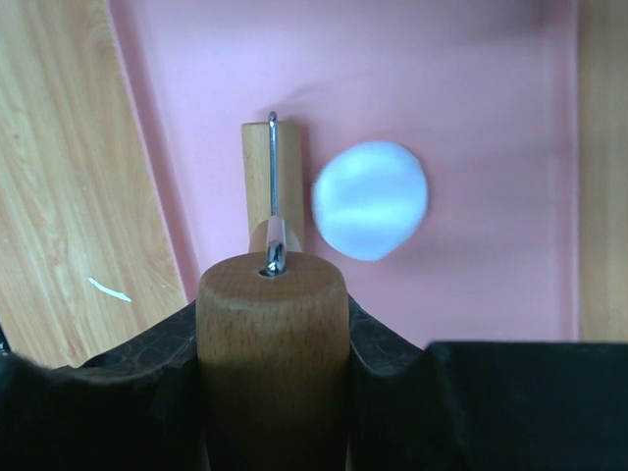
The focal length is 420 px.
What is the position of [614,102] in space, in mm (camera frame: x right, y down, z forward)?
(142, -63, 202)

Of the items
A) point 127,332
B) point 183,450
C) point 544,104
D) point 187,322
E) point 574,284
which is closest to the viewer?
point 183,450

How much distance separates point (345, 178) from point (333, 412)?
0.15 m

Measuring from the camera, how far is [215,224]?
25.8 centimetres

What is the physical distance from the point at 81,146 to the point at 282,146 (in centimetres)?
14.2

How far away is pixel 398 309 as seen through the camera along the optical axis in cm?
25.2

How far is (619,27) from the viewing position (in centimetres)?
19.3

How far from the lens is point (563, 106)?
0.20 m

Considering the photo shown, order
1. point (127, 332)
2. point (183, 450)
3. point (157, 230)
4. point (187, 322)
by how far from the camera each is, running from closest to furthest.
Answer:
point (183, 450), point (187, 322), point (157, 230), point (127, 332)

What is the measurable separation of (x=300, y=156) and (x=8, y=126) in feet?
0.66

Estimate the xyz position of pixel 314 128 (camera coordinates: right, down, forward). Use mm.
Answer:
(0, -58, 229)

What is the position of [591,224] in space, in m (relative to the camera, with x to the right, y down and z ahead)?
(0.142, -0.006, 0.220)

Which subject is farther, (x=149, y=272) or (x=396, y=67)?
(x=149, y=272)

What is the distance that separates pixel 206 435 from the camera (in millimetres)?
87

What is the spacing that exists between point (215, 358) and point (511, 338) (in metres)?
0.21

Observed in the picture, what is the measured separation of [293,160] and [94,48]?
140 millimetres

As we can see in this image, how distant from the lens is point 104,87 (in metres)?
0.24

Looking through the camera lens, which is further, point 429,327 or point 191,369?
point 429,327

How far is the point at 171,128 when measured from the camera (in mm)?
244

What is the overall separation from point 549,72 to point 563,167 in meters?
0.05

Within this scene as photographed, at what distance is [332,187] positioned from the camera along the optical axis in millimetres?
225

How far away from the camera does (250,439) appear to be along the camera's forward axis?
3.26 inches
